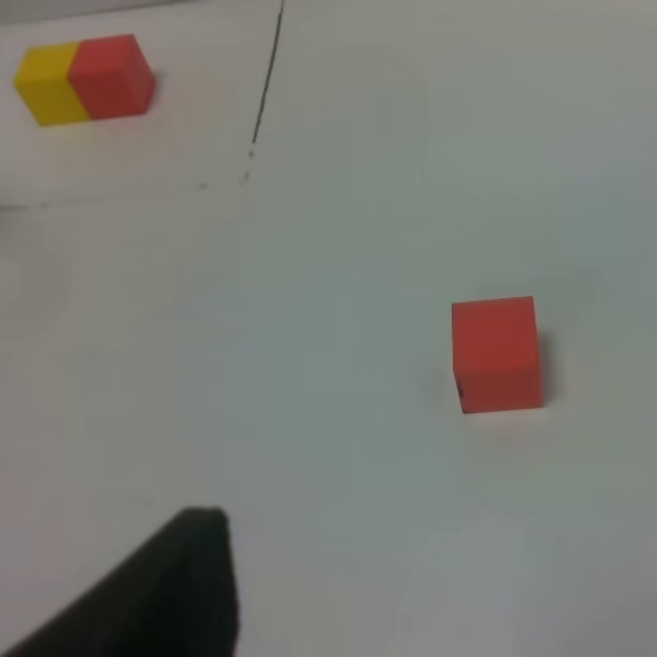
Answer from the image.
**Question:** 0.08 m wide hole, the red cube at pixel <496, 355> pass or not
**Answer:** Yes.

